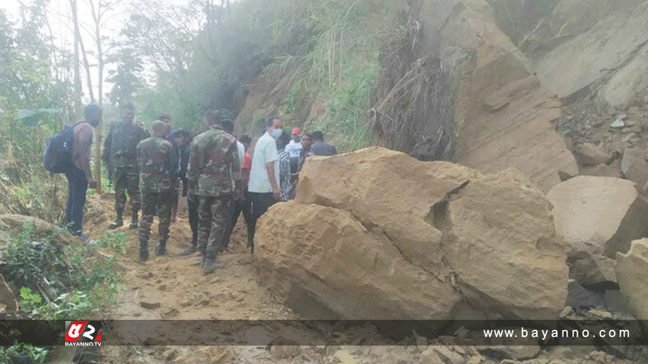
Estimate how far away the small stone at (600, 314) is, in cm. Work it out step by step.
Edges: (587, 312), (612, 316)
Actual size ≈ 18.8 cm
Apparent size = √((612 − 587)² + (316 − 312)²) = 25 px
Focal length ≈ 550 px
Distance from the camera = focal length × actual size ÷ apparent size = 550 × 18.8 ÷ 25 = 413.6 cm
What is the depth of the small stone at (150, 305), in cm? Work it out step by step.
Edges: (139, 305), (160, 306)
Actual size ≈ 16.3 cm
Apparent size = √((160 − 139)² + (306 − 305)²) = 21 px
Distance from the camera = focal length × actual size ÷ apparent size = 550 × 16.3 ÷ 21 = 426.9 cm
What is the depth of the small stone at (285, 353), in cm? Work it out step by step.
Edges: (270, 351), (300, 351)
Actual size ≈ 20.9 cm
Apparent size = 300 − 270 = 30 px
Distance from the camera = focal length × actual size ÷ apparent size = 550 × 20.9 ÷ 30 = 383.2 cm
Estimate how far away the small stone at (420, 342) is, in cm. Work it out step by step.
Edges: (413, 329), (422, 351)
Actual size ≈ 16.3 cm
Apparent size = √((422 − 413)² + (351 − 329)²) = 24 px
Distance from the camera = focal length × actual size ÷ apparent size = 550 × 16.3 ÷ 24 = 373.5 cm
